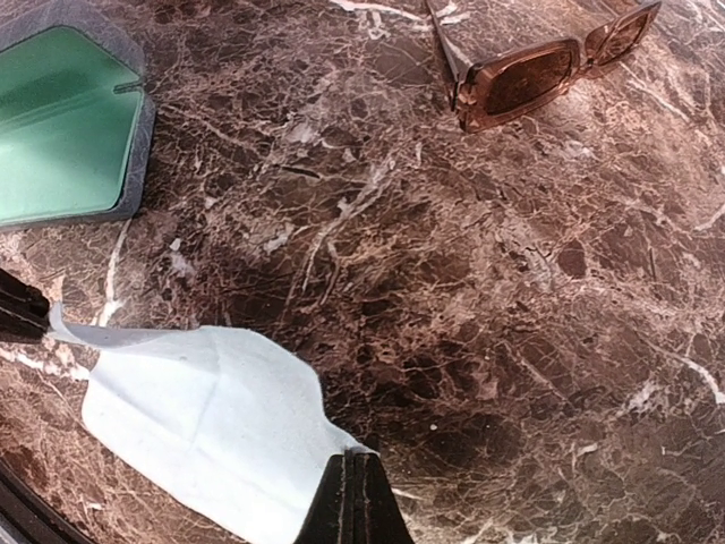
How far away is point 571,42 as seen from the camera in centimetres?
12.4

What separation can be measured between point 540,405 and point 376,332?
7.9 cm

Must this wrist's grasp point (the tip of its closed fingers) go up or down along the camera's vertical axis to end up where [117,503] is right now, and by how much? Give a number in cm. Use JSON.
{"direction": "down", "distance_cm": 6.6}

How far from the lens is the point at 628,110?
0.531ft

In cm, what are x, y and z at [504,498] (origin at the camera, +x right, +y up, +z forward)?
(6.8, -10.0, 14.3)

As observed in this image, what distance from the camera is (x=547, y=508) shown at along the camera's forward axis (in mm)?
141

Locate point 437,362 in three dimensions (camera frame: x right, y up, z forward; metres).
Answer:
(0.035, -0.036, 0.152)

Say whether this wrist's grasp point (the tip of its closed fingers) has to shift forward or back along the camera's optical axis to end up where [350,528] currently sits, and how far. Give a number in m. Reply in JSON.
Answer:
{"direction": "back", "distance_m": 0.031}

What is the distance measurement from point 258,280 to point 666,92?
0.832ft

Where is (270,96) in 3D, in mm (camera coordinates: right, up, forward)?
(-39, 84, 170)

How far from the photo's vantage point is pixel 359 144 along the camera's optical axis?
0.165m

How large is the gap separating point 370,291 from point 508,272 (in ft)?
0.193

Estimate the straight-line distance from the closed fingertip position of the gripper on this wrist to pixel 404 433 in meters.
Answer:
0.061

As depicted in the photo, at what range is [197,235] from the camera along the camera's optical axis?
0.164 meters

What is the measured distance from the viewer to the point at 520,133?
16.2cm

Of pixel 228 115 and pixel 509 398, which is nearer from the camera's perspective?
pixel 509 398

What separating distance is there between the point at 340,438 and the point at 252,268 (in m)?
0.079

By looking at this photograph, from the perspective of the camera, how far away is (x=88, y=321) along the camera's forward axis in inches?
6.36

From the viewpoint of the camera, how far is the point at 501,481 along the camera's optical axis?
0.144 metres

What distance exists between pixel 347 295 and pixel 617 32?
0.184m

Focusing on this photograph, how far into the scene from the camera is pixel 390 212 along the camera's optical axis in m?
0.161

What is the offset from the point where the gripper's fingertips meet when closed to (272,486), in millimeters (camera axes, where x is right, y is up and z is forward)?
(-35, -40, 54)

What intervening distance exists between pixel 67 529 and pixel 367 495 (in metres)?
0.211
